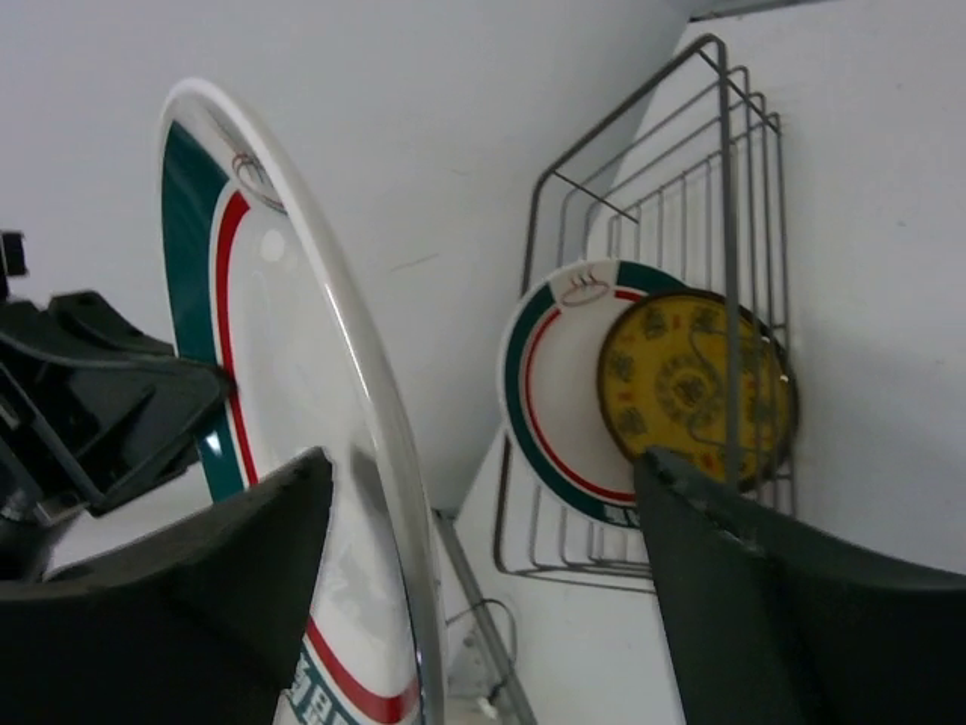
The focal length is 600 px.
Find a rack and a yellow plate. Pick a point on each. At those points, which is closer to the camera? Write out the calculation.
Rack: pixel (710, 198), depth: about 54.7 cm
Yellow plate: pixel (695, 385), depth: about 40.3 cm
Comparison: 40.3 < 54.7
Answer: yellow plate
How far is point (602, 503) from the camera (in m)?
0.426
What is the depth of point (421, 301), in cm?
80.2
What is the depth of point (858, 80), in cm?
44.0
